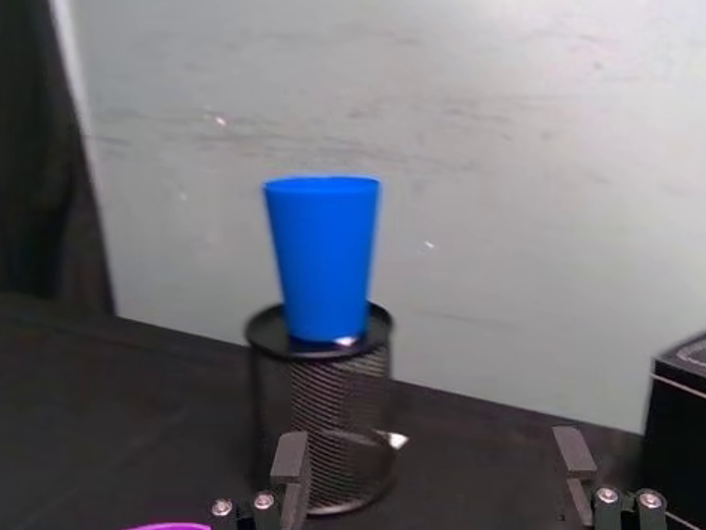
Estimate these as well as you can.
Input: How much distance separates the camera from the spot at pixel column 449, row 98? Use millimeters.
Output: 664 millimeters.
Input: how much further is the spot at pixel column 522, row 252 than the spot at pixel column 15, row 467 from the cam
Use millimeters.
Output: 294 millimeters.
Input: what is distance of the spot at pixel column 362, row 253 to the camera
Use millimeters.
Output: 304 millimeters.
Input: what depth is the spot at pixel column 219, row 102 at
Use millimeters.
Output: 836 millimeters.
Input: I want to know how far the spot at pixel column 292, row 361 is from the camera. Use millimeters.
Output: 299 millimeters.
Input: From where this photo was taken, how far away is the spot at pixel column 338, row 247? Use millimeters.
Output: 295 millimeters.
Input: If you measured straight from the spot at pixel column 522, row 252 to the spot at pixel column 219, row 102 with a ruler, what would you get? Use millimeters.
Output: 469 millimeters.
